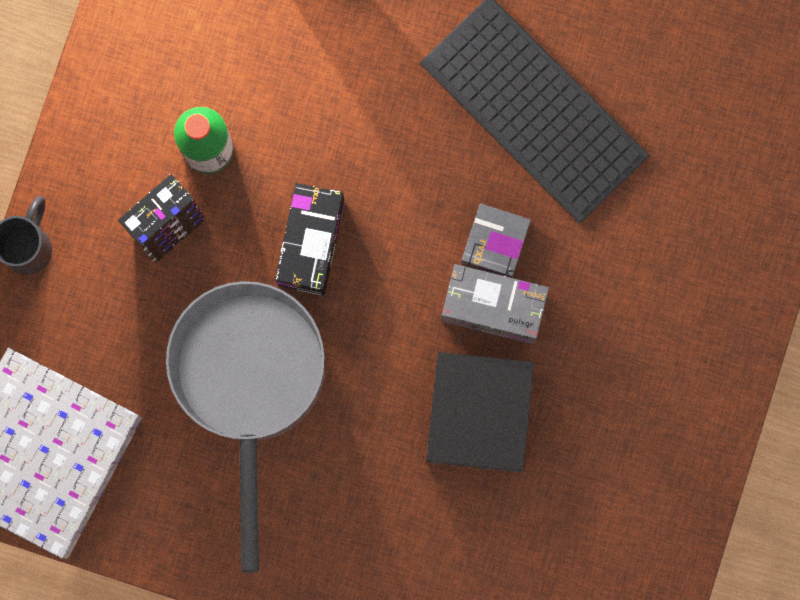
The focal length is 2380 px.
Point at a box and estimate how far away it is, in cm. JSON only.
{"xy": [310, 239], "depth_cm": 306.6}
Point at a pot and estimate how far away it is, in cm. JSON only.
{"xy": [246, 376], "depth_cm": 311.7}
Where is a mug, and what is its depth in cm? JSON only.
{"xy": [25, 241], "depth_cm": 313.7}
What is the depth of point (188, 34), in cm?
317.0
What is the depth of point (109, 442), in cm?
306.1
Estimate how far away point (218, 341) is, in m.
3.122
